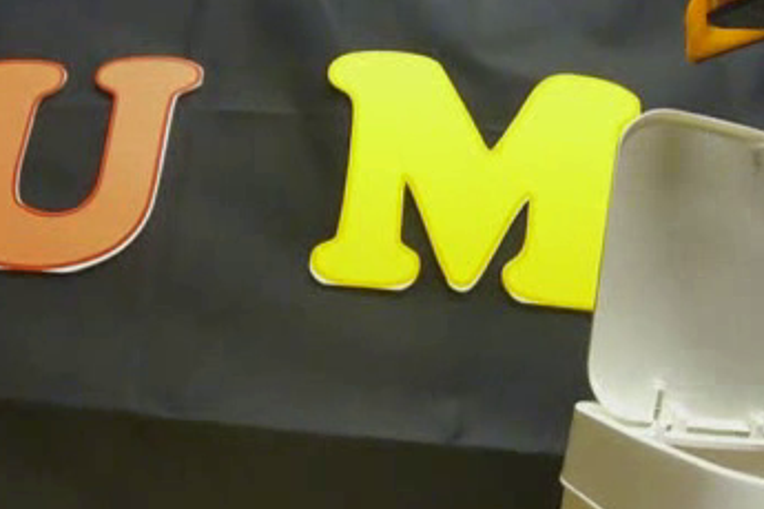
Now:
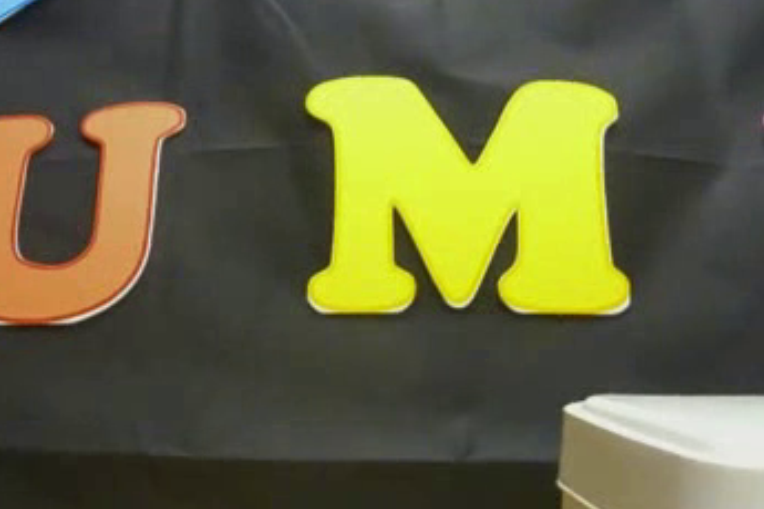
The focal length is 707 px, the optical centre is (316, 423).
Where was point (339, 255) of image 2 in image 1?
[346, 228]
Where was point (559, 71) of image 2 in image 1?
[585, 67]
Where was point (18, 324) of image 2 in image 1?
[12, 269]
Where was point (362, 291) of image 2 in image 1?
[365, 265]
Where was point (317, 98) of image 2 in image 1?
[340, 69]
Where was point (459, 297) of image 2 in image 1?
[462, 281]
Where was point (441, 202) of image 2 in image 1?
[454, 185]
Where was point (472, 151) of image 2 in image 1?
[491, 137]
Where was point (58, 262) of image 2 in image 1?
[58, 210]
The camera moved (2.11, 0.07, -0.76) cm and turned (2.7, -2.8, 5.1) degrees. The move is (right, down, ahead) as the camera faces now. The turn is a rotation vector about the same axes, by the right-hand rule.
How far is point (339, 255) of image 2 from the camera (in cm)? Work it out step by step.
Same point in image 1: (346, 228)
Lens distortion: too large to triangulate
Depth ~ 65.0 cm
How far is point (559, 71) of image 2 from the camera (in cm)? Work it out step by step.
Same point in image 1: (585, 67)
Lens distortion: too large to triangulate
Depth ~ 64.3 cm
